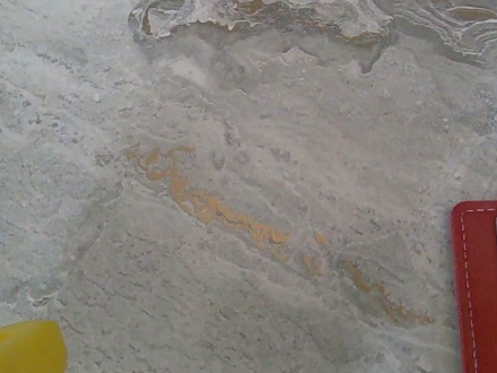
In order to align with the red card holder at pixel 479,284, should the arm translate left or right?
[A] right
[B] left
[A]
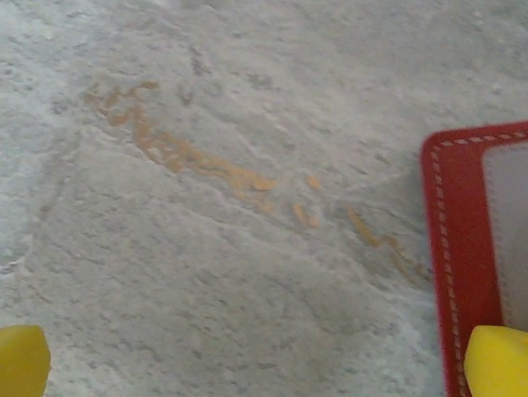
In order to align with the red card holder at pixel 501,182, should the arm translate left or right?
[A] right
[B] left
[A]
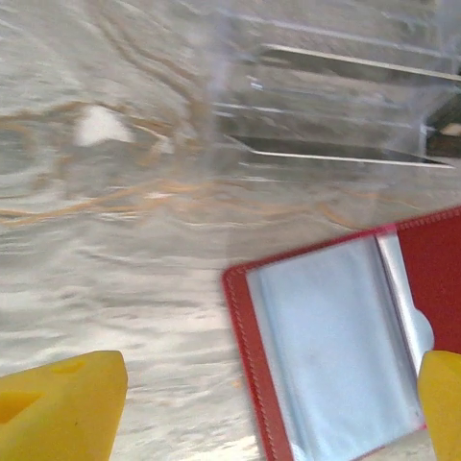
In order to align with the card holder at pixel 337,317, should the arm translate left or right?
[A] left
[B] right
[B]
